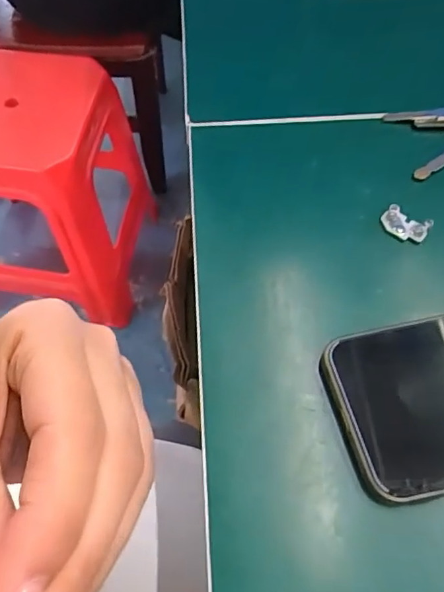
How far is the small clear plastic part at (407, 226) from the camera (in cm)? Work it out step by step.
Edge pixels: (381, 214), (427, 235)
True span ≈ 3.0 cm
Apparent span = √((427 − 381)² + (235 − 214)²) = 51 px
Focal length ≈ 510 px
Distance = focal length × true span / apparent span = 510 × 3.0 / 51 = 30.0 cm
